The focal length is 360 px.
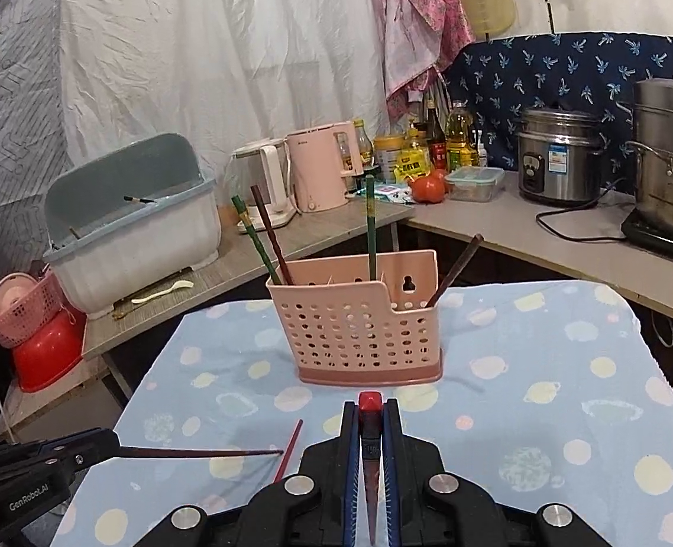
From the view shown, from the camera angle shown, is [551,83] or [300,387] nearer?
[300,387]

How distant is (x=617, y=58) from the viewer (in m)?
0.695

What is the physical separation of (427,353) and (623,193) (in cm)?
103.5

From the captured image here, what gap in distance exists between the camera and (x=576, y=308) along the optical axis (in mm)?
447

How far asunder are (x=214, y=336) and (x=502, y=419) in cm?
46.8

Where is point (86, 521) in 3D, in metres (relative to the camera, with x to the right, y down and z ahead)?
(-0.321, 0.281, 0.292)

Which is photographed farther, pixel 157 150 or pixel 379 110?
pixel 379 110

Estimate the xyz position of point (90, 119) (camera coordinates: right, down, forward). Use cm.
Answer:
(-65.0, -42.8, 74.5)

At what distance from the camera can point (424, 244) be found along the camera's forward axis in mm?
1041

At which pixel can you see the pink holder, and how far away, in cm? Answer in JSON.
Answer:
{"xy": [364, 326], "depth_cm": 39.9}

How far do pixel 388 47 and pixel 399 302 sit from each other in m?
1.118

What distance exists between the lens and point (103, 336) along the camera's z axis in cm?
59.9

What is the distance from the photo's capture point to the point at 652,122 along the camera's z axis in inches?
18.54

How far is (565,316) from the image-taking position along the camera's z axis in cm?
44.4

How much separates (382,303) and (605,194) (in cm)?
100.8

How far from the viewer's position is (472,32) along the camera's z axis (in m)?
1.134

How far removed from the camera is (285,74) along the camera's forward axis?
3.376 feet

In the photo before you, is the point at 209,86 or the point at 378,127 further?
the point at 378,127

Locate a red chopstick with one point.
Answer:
(370, 462)
